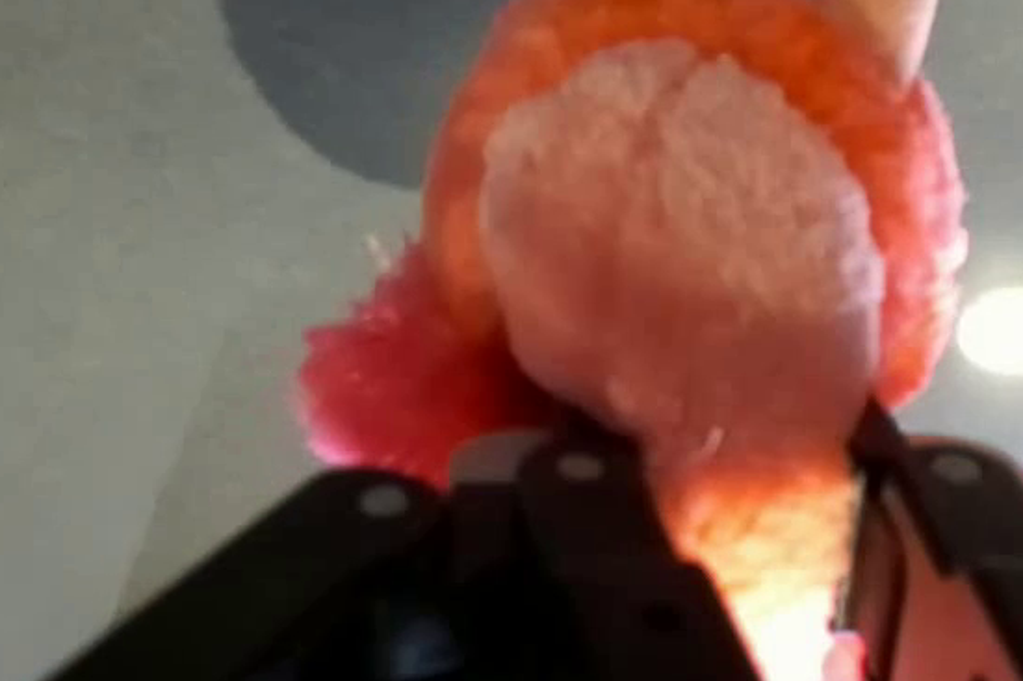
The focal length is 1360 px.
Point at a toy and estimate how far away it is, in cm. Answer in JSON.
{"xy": [676, 269], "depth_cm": 14.5}
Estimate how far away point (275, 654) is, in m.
0.099
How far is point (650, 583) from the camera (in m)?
0.102
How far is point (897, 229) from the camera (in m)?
0.152
